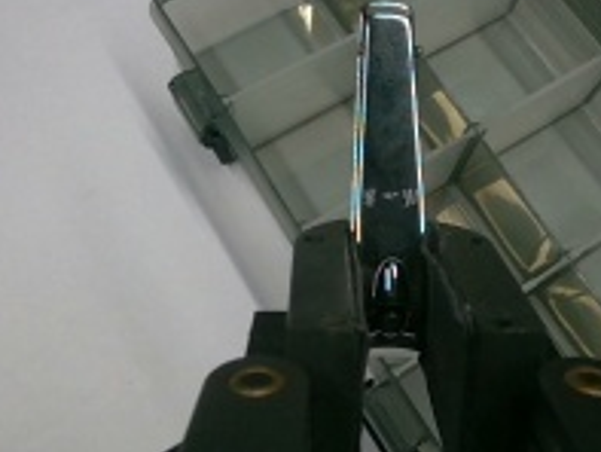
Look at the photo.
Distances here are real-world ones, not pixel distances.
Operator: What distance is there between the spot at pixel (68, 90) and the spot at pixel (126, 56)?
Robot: 2.5 centimeters.
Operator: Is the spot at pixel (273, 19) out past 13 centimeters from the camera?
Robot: Yes.
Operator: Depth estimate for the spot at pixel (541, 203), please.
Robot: 24.0 centimeters.
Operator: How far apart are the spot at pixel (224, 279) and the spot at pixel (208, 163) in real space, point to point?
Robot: 4.5 centimeters.
